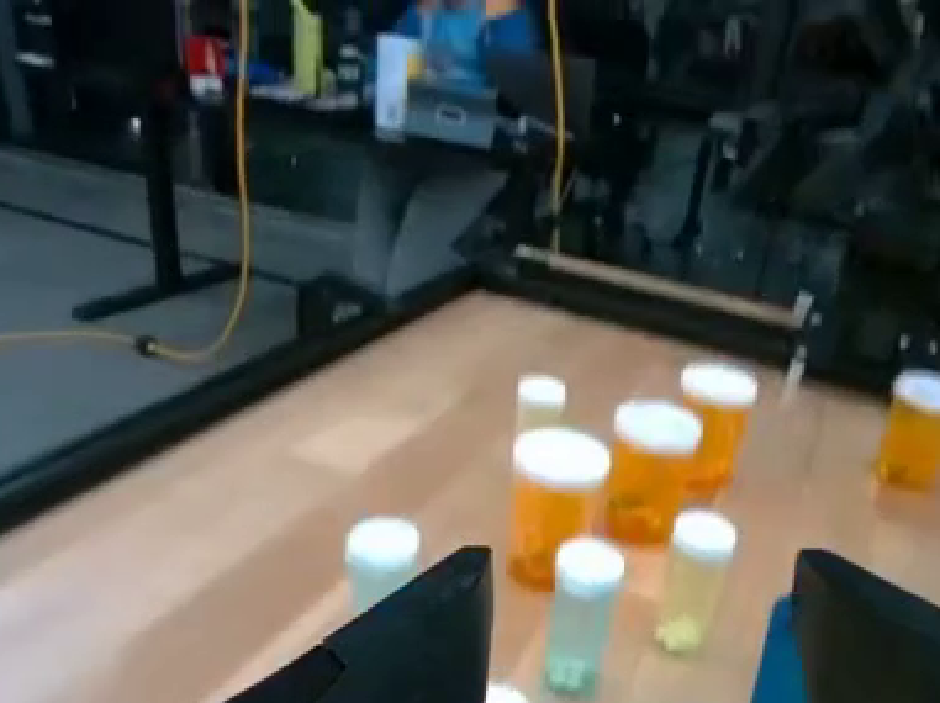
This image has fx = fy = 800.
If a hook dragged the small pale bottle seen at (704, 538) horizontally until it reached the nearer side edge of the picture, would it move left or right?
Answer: right
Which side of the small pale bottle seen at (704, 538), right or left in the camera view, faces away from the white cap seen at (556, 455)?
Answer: right
